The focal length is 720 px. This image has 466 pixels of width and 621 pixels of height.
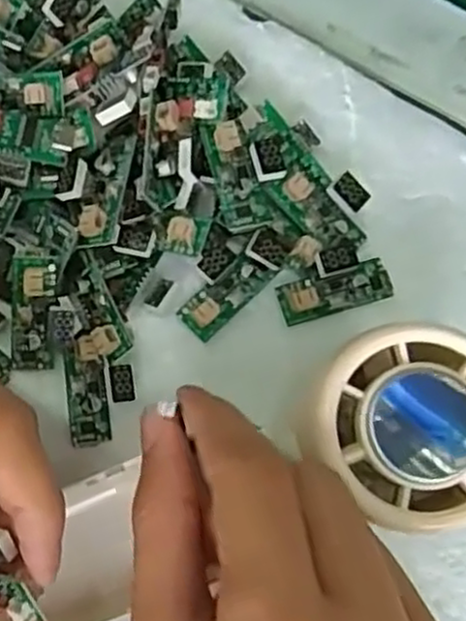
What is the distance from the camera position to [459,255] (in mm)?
270

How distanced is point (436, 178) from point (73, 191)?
0.425 feet

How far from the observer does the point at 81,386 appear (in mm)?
233

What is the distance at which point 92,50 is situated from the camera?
240 millimetres

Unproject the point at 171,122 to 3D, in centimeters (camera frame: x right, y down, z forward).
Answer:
(-2.2, -6.2, 24.1)

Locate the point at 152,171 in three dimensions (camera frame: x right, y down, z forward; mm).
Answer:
(-27, -44, 232)

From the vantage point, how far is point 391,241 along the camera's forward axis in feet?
0.879

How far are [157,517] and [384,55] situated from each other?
0.197m

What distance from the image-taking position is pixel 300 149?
0.252 meters

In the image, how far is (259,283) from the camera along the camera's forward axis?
251mm

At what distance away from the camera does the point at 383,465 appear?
197 millimetres

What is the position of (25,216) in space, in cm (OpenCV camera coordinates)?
(-7.2, -3.3, 24.1)

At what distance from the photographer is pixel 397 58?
0.290m

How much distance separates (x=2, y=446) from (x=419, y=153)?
0.183 m

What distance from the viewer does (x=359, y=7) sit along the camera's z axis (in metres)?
0.293
